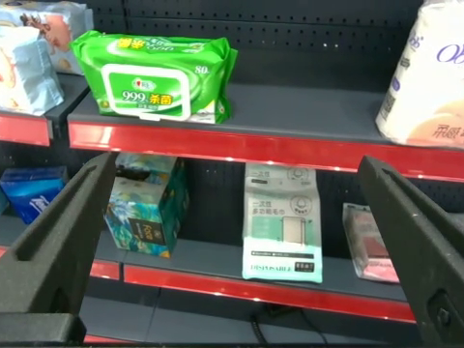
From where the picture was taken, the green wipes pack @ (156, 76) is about 391 mm away.
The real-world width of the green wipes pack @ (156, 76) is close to 103 mm.
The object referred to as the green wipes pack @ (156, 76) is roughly 181 mm long.
